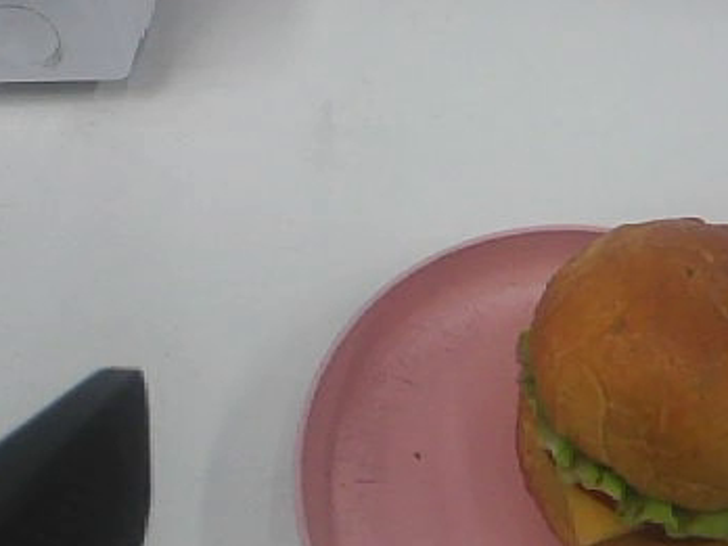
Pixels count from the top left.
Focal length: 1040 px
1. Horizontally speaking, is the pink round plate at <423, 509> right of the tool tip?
No.
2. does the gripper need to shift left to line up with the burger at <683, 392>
No.
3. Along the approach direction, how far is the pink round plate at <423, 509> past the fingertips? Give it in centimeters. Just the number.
20.2
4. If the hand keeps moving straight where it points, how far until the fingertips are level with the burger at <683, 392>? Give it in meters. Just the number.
0.157
